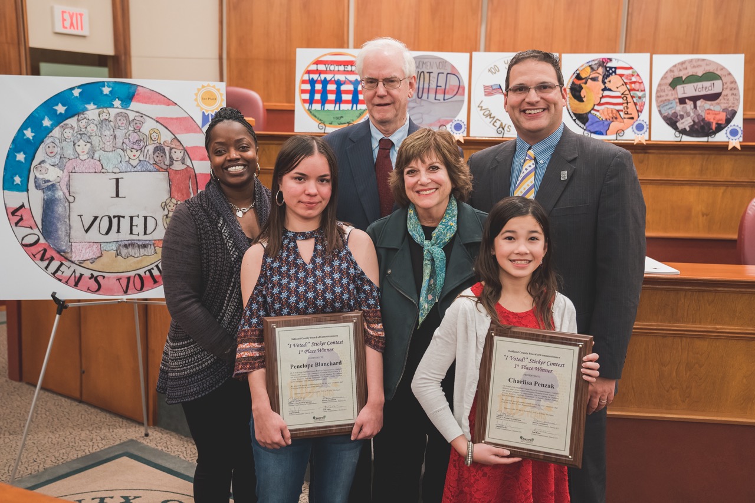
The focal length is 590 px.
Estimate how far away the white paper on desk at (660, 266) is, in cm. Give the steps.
Edge pixels: (644, 268), (679, 271)
Real size ≈ 13.5 cm
Size in the image = √((679 - 644)² + (271 - 268)²) = 35 px
Distance = focal length × real size / size in the image = 590 × 13.5 / 35 = 227.6 cm
